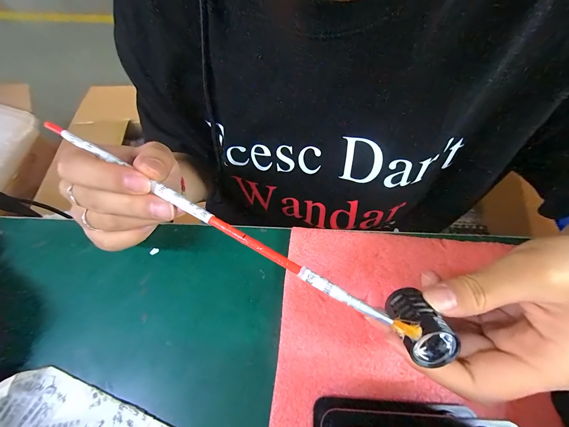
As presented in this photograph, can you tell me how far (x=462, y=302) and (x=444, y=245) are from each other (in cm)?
9.2

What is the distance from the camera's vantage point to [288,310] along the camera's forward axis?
0.182 meters

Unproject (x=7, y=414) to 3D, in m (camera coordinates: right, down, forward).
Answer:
(-0.175, 0.127, 0.158)

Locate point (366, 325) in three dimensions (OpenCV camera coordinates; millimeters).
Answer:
(59, 80, 178)

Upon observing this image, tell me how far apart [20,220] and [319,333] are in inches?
10.80

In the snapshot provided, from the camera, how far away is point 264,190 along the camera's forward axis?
0.275 metres

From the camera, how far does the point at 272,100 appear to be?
219 millimetres

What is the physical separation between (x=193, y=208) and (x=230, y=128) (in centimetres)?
12.6

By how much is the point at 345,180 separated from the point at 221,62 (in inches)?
5.74

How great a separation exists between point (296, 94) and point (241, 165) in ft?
0.291

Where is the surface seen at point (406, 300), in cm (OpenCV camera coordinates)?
(6.6, 4.7, 13.5)

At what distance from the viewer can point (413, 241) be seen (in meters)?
0.209

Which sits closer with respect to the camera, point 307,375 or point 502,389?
point 502,389

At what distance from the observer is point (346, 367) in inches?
6.58

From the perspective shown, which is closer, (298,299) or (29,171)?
(298,299)

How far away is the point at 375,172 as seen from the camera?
0.720ft

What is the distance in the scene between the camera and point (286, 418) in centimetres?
15.4

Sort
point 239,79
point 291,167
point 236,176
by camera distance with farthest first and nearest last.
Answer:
point 236,176, point 291,167, point 239,79

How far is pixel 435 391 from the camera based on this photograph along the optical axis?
0.532 ft

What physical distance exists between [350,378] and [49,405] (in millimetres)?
195

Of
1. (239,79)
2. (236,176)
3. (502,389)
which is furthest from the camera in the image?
(236,176)

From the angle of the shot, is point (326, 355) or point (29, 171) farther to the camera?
point (29, 171)

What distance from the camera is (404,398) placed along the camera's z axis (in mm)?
160
